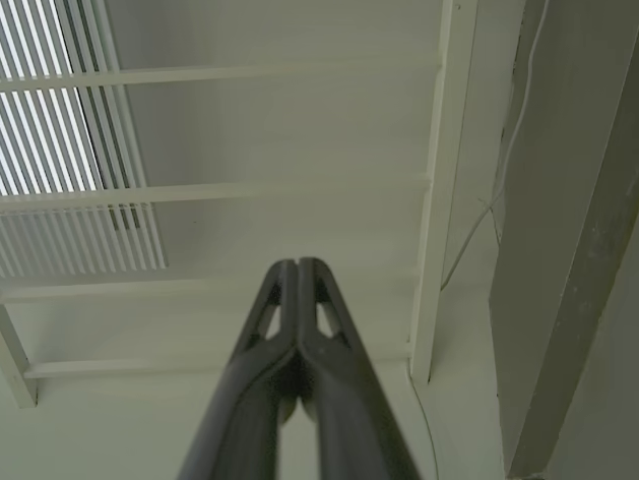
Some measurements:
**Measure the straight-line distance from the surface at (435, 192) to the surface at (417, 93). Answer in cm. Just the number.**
24.2

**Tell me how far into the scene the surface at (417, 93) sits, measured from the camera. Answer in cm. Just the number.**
96.2

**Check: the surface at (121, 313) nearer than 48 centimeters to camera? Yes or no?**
no

